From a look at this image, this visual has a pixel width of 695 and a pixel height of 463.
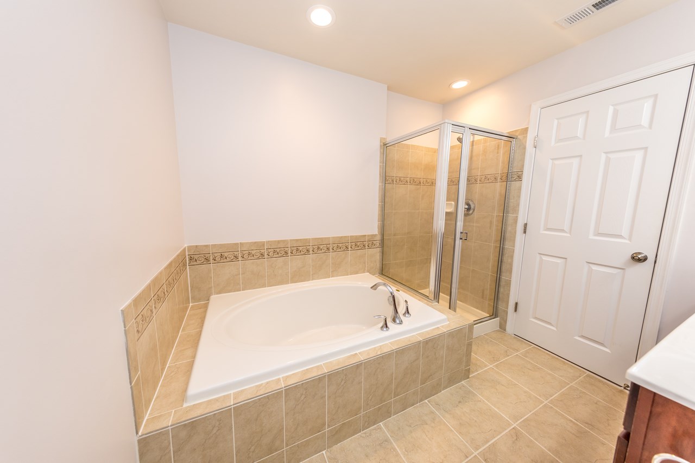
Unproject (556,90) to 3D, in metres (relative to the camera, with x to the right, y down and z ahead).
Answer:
(1.57, -1.06, 1.74)

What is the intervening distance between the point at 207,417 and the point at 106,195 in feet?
2.83

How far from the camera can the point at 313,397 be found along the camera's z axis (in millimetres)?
1057

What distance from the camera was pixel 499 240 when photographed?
213 centimetres

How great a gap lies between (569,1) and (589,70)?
1.78 feet

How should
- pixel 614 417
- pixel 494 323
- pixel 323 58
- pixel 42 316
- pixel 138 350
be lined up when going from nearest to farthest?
pixel 42 316
pixel 138 350
pixel 614 417
pixel 323 58
pixel 494 323

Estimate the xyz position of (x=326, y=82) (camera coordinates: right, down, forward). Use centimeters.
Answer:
(-17, -125, 194)

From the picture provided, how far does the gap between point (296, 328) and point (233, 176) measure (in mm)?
1264

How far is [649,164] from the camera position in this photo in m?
1.36

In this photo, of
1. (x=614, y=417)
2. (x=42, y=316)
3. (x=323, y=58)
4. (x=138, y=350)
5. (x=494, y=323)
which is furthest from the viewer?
(x=494, y=323)

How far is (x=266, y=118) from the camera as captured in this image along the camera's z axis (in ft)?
5.77

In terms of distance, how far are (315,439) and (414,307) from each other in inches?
36.7

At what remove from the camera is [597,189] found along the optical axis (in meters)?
1.56

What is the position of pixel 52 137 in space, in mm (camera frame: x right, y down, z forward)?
(-659, -210, 518)

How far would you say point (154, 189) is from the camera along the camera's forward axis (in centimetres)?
111

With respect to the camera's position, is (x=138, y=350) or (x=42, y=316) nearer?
(x=42, y=316)

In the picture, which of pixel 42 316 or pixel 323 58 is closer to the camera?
pixel 42 316

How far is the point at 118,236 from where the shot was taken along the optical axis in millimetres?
769

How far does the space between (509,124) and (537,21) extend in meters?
0.76

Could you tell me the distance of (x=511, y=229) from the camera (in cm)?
205

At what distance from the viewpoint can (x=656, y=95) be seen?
4.34 ft

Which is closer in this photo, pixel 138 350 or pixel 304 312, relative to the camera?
pixel 138 350

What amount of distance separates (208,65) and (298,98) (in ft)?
2.04
